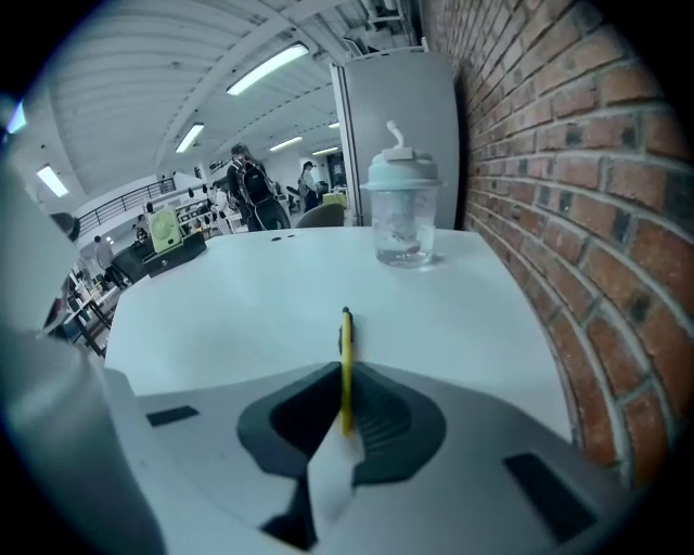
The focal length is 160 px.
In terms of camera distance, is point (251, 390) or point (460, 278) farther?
point (460, 278)

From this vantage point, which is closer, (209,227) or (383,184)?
(383,184)

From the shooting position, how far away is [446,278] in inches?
7.49

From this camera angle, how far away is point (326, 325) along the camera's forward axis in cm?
15.0

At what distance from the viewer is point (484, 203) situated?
492 mm

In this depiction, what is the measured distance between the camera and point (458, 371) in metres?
0.10

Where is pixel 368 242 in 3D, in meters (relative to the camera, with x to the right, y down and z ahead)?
(0.039, -0.077, 0.325)

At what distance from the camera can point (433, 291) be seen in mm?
173

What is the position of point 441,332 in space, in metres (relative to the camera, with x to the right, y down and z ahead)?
(0.079, 0.044, 0.126)

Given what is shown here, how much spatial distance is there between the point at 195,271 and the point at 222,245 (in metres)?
0.24

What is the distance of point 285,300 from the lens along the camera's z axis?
19.0cm

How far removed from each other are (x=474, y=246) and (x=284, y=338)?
0.34 meters

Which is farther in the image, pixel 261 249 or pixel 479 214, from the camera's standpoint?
pixel 479 214

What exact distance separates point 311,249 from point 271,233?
301 millimetres

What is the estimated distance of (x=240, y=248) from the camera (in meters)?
0.44

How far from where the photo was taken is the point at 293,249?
34.6cm

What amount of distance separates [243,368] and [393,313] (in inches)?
5.59

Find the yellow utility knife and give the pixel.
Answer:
(345, 346)
